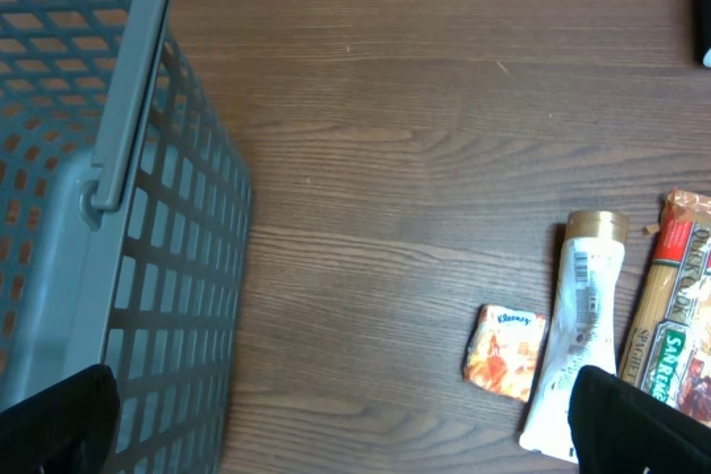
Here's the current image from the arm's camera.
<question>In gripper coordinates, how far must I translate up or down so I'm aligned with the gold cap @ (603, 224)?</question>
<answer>Down by 7.6 cm.</answer>
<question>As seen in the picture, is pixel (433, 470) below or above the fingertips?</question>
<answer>Below.</answer>
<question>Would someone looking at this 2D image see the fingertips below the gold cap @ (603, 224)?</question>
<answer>Yes.</answer>
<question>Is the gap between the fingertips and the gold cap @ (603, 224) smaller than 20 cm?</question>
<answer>No.</answer>
